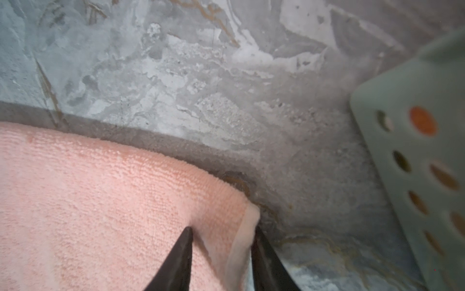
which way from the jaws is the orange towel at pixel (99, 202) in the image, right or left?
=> left
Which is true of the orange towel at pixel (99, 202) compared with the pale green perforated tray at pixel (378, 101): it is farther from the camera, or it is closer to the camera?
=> farther
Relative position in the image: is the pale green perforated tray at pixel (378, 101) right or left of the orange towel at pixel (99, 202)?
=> right
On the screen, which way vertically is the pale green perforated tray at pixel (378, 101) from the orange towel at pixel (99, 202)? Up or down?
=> up
